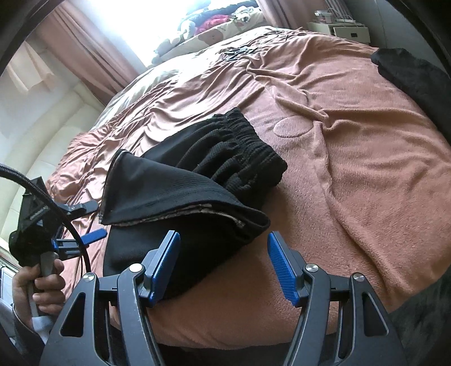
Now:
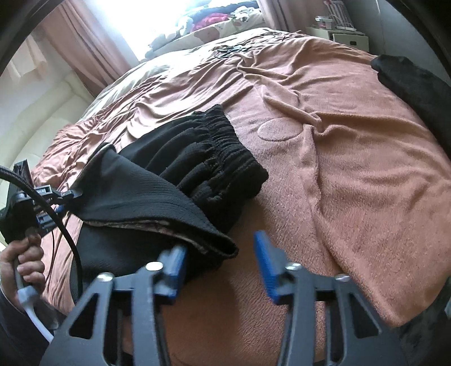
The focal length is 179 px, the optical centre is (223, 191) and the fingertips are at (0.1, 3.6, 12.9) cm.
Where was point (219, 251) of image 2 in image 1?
[255, 223]
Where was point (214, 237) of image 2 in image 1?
[250, 213]
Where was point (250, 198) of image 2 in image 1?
[273, 186]
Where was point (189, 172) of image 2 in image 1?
[220, 167]
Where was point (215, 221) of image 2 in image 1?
[246, 204]
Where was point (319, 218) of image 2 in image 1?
[332, 199]
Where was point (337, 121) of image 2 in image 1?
[342, 116]
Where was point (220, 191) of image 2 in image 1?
[248, 181]
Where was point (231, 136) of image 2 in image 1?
[252, 135]
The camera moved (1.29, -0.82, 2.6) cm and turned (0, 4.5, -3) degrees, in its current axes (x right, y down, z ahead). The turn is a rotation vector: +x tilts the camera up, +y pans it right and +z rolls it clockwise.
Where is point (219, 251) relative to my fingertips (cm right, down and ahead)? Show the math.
In image 1: (255, 223)
Lens distortion: too large to triangulate
Depth ≈ 11.4 cm
Right of the camera ≈ -0.3 cm
Down from the camera ≈ 4.0 cm
Offset = (right, down, depth) - fingertips = (-0.3, 4.0, 11.4) - (0.1, 3.6, 12.9) = (-0.4, 0.4, -1.5) cm
Between the fingers? yes
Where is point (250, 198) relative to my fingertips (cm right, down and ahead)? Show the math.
In image 1: (273, 186)
Lens distortion: small
Without the rotation = (273, 186) rotated by (0, -4.5, 3) degrees = (258, 188)
Shift in y = 188 - 198 = -10 px
Pixels from centre = 188 - 191 = -3 px
Depth = (focal length · move down - pixels from centre · move ahead) / shift = (179 · (-0.82) - (-3) · 2.6) / (-10) = (-146.78 - (-7.8)) / (-10) = -138.98 / (-10) = 13.9 cm
Right of the camera = (x - centre x) · depth / focal length = (250 - 223) · 13.9 / 179 = 2.1 cm
Down from the camera = (y - centre y) · depth / focal length = (198 - 191) · 13.9 / 179 = 0.5 cm
Offset = (right, down, depth) - fingertips = (2.1, 0.5, 13.9) - (0.1, 3.6, 12.9) = (2.0, -3.1, 1.0) cm
Between the fingers? no
